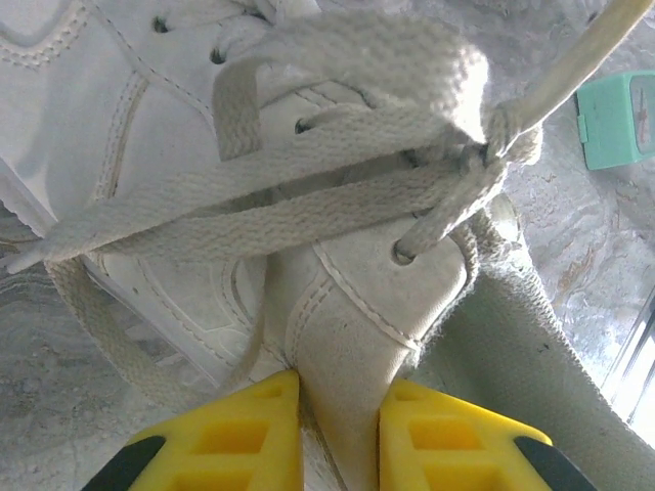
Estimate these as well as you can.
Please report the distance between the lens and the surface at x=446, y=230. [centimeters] 6.5 centimeters.
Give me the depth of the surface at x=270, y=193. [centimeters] 7.1 centimeters.
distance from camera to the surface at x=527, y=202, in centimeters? 24.9 centimeters.
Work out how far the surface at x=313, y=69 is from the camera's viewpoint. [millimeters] 68 millimeters.
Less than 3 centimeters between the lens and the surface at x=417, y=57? No.
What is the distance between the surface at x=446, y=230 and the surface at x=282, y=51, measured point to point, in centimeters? 4.1 centimeters.
